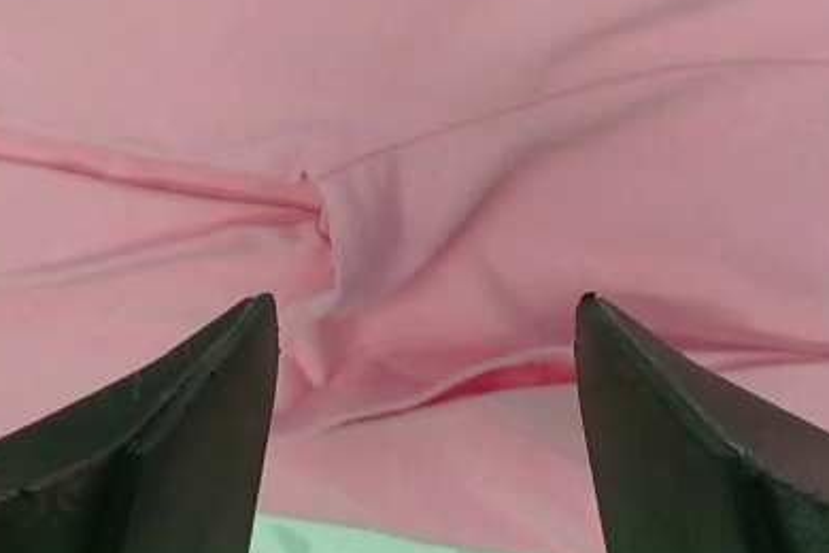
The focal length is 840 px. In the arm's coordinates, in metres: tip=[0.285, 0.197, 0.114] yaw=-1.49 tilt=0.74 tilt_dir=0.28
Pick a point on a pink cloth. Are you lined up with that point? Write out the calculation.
Pink cloth: pixel (124, 43)
Where the gripper would land if it went straight down: (486, 225)
Gap right in the picture ≈ -0.109 m
Gap up in the picture ≈ 0.053 m
Picture right, in the arm's axes = (cos(yaw), sin(yaw)) = (cos(-1.49), sin(-1.49)) = (0.081, -0.997)
Picture up, in the arm's axes = (-sin(yaw), cos(yaw)) = (0.997, 0.081)
Move = gap right × picture right + gap up × picture up = -0.109 × (0.081, -0.997) + 0.053 × (0.997, 0.081) = (0.044, 0.113) m
Target = tip + move = (0.285, 0.197) + (0.044, 0.113) = (0.329, 0.310) m
Distance to move = √(0.044² + 0.113²) = 0.121 m
Lined up (within 0.02 m)? 0.121 ≥ 0.02, so no
